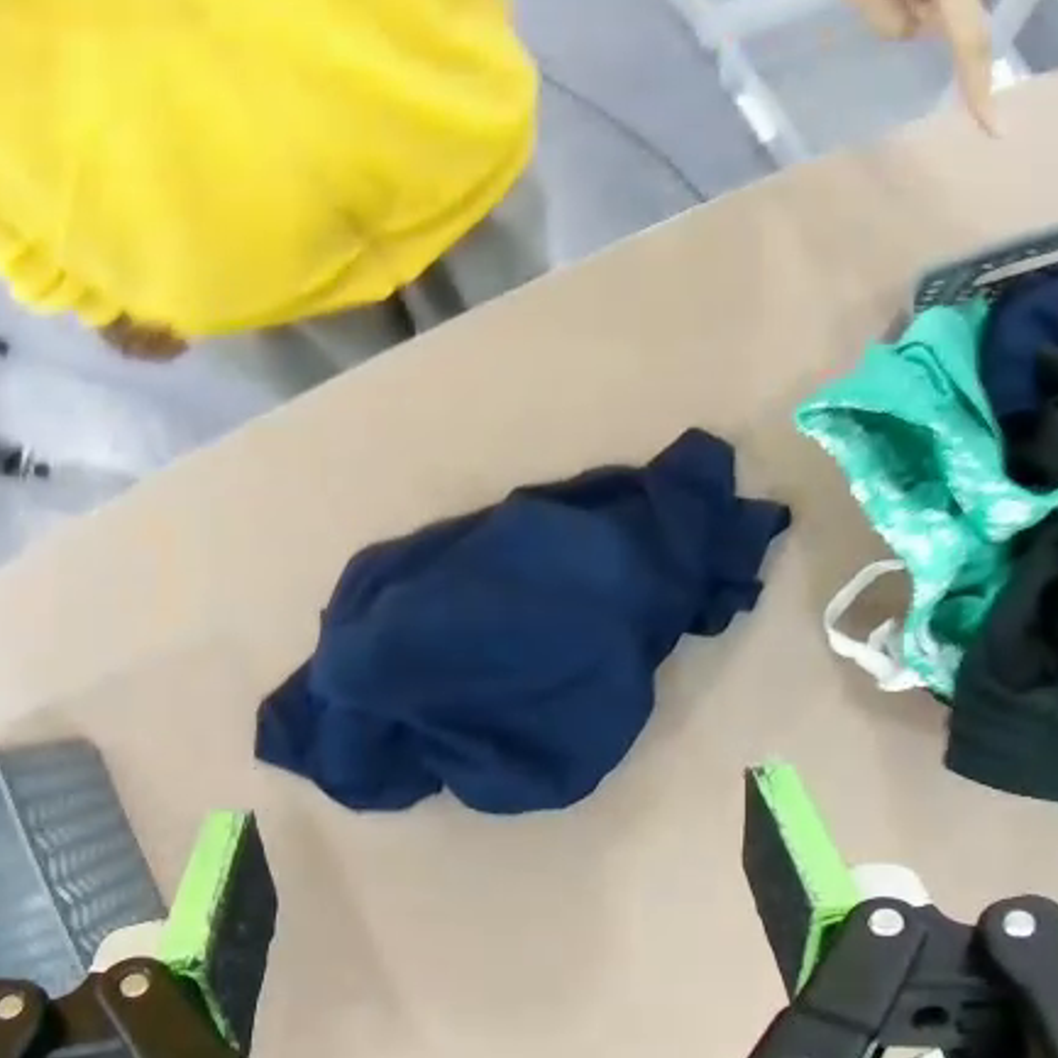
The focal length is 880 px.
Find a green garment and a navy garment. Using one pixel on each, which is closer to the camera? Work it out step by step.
Green garment: pixel (910, 492), depth ≈ 39.5 cm
Navy garment: pixel (492, 643), depth ≈ 44.6 cm
Compare the depths: 39.5 < 44.6
Closer to the camera: green garment
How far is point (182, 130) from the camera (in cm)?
44.6
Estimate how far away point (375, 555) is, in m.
0.53
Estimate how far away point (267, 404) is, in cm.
149.5
